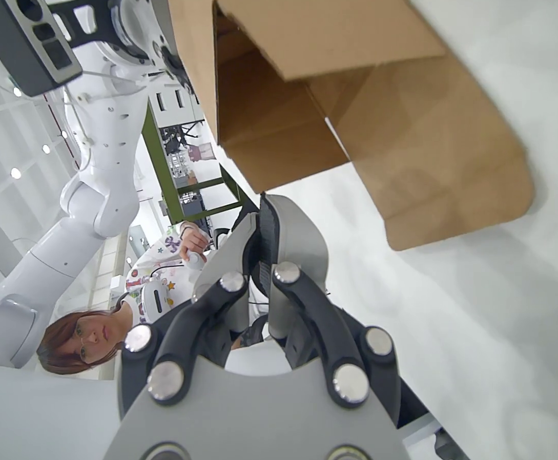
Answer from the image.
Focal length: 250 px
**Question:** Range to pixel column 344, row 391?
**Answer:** roughly 56 millimetres

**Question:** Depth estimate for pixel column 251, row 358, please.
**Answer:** roughly 359 millimetres

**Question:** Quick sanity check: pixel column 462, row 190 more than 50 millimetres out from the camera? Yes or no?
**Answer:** yes

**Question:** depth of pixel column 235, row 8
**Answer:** roughly 63 millimetres

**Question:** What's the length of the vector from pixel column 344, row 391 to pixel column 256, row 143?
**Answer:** roughly 133 millimetres

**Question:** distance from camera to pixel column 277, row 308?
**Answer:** roughly 84 millimetres

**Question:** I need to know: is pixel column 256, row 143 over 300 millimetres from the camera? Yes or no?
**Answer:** no

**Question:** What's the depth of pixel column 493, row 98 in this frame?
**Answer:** roughly 76 millimetres

